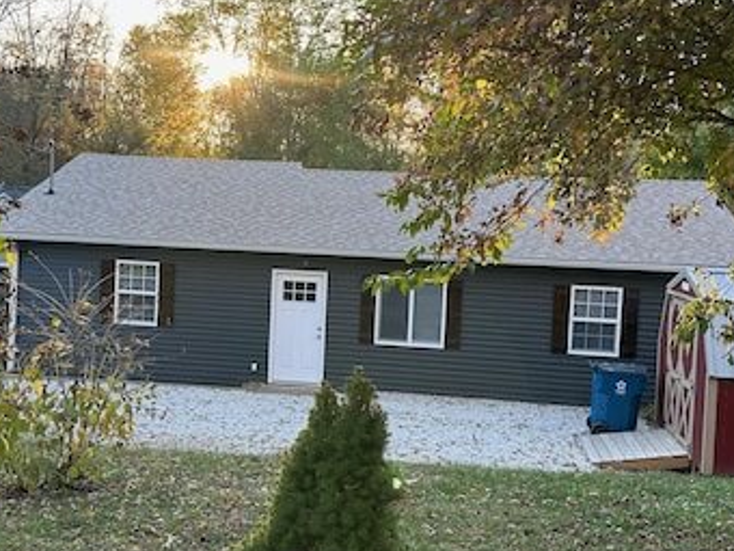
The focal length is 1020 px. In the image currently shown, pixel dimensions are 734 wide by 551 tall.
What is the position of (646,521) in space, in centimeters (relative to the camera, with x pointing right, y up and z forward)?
(202, -178, 749)

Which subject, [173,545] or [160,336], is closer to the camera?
[173,545]

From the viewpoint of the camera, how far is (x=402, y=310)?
1675cm

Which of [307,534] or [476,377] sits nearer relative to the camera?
[307,534]

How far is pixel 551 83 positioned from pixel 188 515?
5.36 metres

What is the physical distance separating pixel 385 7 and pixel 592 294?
1326 centimetres

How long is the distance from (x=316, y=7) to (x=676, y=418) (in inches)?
903

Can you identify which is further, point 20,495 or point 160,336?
point 160,336

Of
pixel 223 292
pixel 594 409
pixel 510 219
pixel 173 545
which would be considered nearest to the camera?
pixel 510 219

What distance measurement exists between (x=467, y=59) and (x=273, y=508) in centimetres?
173

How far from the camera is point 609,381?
14023 mm

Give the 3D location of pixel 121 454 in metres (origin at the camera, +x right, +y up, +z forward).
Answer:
(-2.43, -1.78, 9.98)

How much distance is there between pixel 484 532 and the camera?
7.22 metres

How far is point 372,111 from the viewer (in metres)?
3.99

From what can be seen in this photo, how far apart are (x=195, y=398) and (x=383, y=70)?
41.1 feet

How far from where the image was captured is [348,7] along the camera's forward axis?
3284cm

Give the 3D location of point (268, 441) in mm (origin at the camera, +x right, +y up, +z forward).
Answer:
(-1191, -2006, 12239)

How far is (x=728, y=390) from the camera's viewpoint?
11357 mm

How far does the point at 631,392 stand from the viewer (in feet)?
45.9

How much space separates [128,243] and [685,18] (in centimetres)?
1410

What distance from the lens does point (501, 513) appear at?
7822 millimetres

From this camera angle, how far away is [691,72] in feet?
12.0

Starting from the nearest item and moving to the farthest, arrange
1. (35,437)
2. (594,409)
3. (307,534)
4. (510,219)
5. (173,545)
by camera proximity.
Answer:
1. (307,534)
2. (510,219)
3. (173,545)
4. (35,437)
5. (594,409)
